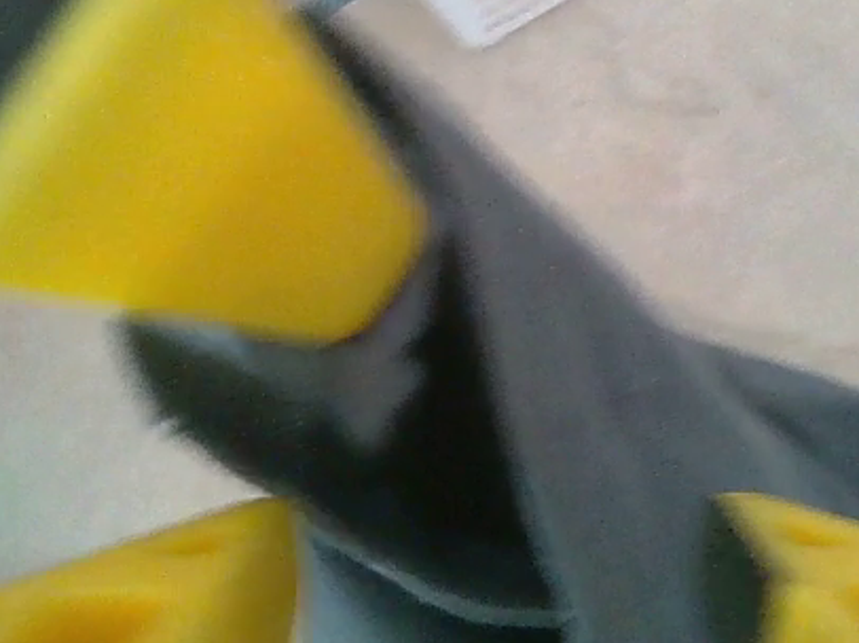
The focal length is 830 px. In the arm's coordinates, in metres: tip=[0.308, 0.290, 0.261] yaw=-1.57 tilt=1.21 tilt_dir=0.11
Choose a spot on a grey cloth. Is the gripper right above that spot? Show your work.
Grey cloth: pixel (506, 457)
Where the gripper would land: (539, 588)
Gap right in the picture ≈ 0.000 m
Gap up in the picture ≈ 0.010 m
Picture right, in the arm's axes = (cos(yaw), sin(yaw)) = (cos(-1.57), sin(-1.57)) = (0.001, -1.000)
Picture up, in the arm's axes = (-sin(yaw), cos(yaw)) = (1.000, 0.001)
Move = gap right × picture right + gap up × picture up = 0.000 × (0.001, -1.000) + 0.010 × (1.000, 0.001) = (0.010, 0.000) m
Target = tip + move = (0.308, 0.290) + (0.010, 0.000) = (0.318, 0.290) m
Length of the move = √(0.010² + 0.000²) = 0.010 m
Lined up (within 0.02 m)? 0.010 < 0.02, so yes
